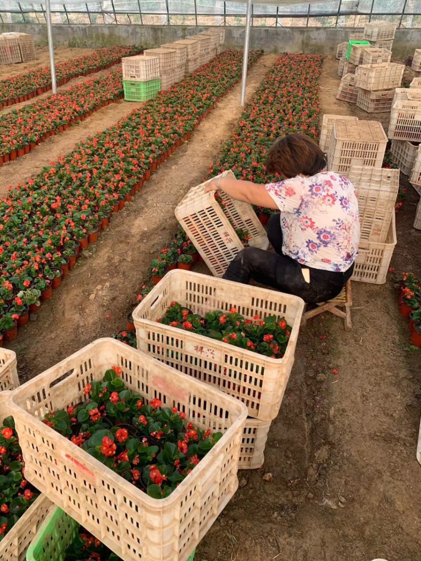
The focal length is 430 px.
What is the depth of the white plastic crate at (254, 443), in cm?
298.0
